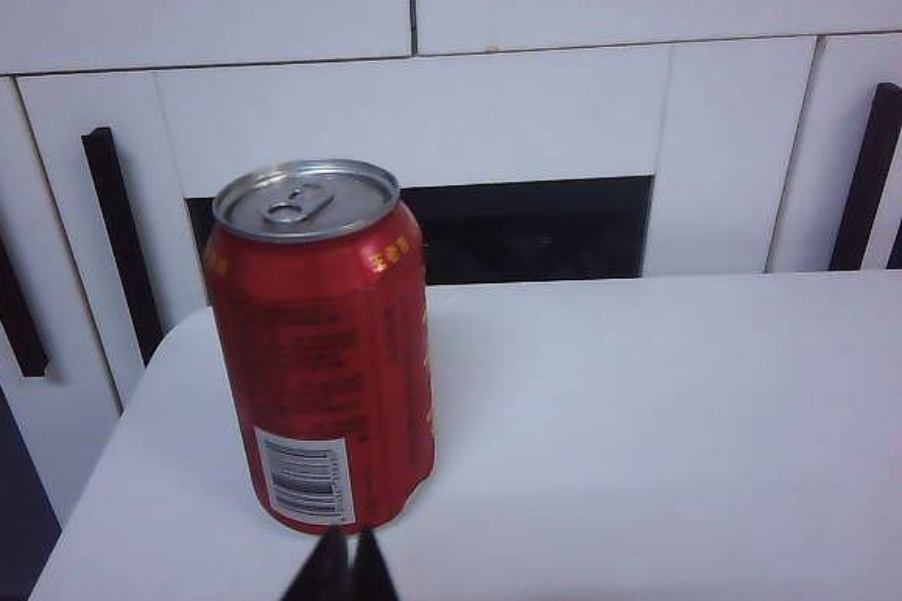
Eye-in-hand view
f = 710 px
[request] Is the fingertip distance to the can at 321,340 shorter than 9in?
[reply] yep
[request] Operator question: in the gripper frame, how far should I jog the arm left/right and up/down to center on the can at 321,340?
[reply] left by 0.7in, down by 1.4in
